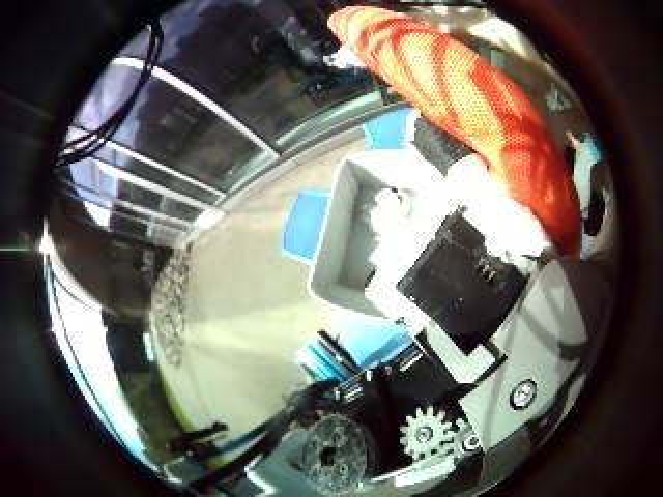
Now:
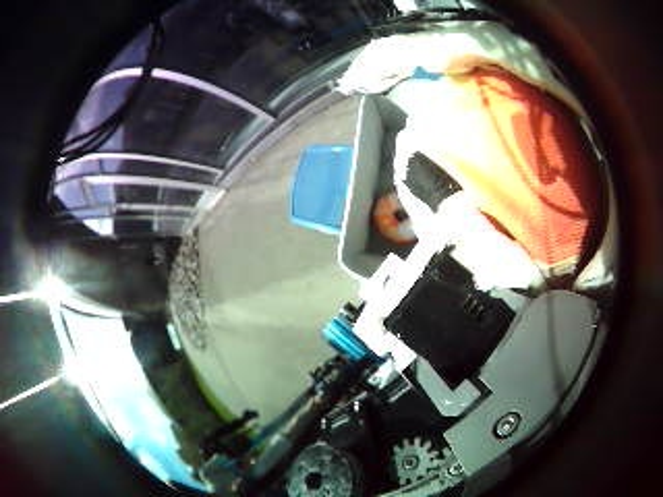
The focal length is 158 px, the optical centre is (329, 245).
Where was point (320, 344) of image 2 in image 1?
[293, 374]
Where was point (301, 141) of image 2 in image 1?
[300, 180]
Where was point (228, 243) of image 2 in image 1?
[219, 264]
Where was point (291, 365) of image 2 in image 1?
[262, 392]
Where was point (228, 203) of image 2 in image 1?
[226, 226]
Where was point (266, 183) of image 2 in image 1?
[263, 213]
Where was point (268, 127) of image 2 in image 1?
[272, 162]
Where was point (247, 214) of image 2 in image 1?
[242, 239]
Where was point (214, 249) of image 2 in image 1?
[204, 267]
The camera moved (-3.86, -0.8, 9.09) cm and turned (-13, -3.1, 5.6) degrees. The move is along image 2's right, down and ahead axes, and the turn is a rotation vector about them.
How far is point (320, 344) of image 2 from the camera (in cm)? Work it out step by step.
Same point in image 1: (293, 374)
Lens distortion: too large to triangulate
Depth ≈ 145.6 cm
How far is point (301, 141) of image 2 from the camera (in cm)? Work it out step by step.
Same point in image 1: (300, 180)
Lens distortion: too large to triangulate
Depth ≈ 139.6 cm
